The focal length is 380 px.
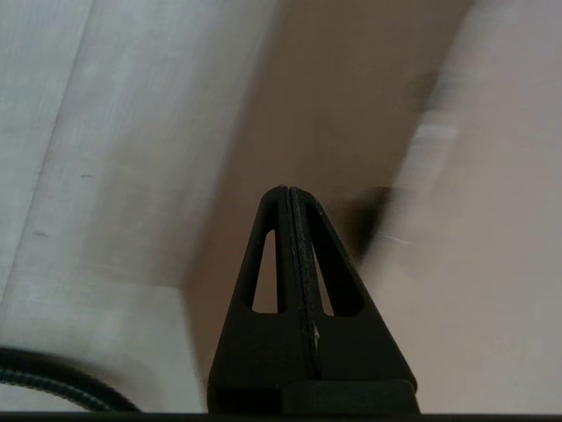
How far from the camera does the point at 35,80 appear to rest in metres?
0.195

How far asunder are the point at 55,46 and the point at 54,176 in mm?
72

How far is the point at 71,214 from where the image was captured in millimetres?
230

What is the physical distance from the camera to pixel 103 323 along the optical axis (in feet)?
0.912

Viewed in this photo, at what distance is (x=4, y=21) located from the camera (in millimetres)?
185

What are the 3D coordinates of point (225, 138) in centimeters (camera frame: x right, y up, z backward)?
(-3.7, 4.7, -24.4)

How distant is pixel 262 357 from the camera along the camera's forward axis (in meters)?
0.073

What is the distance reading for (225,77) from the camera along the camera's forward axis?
23.1cm

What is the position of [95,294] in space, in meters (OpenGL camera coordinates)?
(-0.134, -0.060, -0.263)

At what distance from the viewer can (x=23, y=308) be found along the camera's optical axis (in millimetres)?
246

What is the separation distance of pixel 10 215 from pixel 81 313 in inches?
3.53

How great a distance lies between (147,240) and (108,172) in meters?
0.057

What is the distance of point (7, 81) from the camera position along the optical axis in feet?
0.628

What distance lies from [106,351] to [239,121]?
20.9cm

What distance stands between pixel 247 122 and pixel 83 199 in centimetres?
11.3

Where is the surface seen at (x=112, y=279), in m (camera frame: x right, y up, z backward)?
(-0.121, -0.049, -0.263)

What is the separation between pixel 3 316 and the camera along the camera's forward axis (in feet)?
0.799

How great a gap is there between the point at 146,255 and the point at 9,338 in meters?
0.113
